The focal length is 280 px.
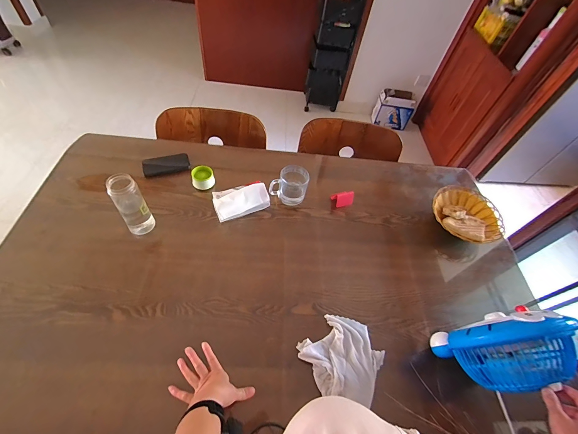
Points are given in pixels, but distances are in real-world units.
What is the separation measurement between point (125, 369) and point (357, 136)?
104.8 centimetres

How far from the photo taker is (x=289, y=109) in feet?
7.85

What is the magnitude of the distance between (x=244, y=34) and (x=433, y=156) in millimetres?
1755

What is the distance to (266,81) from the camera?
2.34 m

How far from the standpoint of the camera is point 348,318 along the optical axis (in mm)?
716

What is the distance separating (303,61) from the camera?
2.15 m

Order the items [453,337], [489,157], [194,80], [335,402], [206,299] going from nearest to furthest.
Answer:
[335,402] < [453,337] < [206,299] < [489,157] < [194,80]

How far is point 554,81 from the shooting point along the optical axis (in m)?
1.28

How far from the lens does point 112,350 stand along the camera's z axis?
0.63m

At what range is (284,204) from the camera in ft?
3.05

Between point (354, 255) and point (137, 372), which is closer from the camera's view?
point (137, 372)

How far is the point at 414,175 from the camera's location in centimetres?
106.8

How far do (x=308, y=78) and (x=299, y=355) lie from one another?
2121mm

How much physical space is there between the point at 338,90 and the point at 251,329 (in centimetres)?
221.9

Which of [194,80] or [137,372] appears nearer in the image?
[137,372]

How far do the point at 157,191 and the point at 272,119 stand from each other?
68.68 inches

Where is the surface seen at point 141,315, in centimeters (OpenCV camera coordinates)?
(-35.5, 23.6, 67.9)

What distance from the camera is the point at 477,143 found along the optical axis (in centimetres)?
195.2

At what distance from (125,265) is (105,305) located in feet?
0.36

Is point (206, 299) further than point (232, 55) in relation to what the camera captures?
No

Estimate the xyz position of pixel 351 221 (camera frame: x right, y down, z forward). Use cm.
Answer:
(20.1, 1.3, 91.3)

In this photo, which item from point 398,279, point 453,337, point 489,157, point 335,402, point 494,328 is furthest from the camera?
point 489,157

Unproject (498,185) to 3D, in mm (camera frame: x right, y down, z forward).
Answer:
(1575, -233, 2126)
